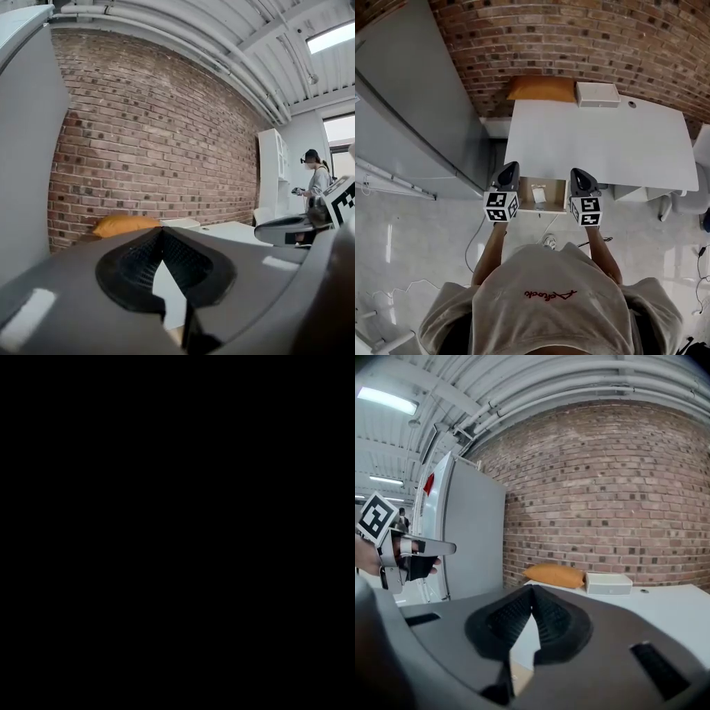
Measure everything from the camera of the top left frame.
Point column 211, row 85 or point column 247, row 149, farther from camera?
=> point column 247, row 149
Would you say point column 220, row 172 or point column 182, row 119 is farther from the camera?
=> point column 220, row 172
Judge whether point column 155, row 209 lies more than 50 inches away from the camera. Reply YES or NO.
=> NO.
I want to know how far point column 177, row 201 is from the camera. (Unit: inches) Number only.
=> 34.4
